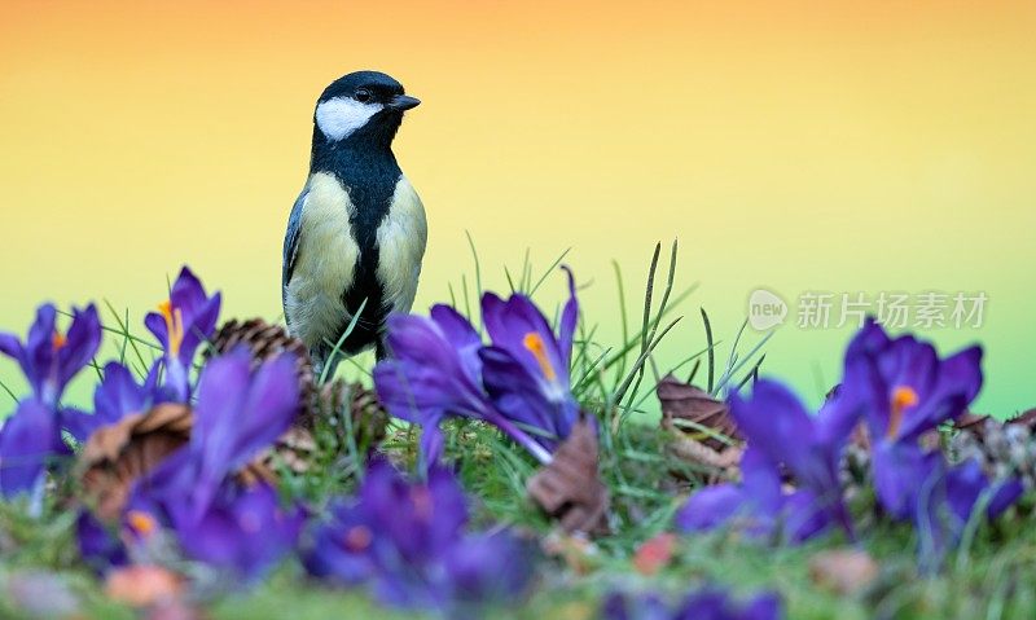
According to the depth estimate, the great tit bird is 67 cm from the camera.
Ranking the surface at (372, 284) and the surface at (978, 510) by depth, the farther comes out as the surface at (372, 284).
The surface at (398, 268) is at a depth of 67 cm.
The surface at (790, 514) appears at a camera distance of 38 cm.
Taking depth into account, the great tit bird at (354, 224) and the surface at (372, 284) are 2 cm apart.
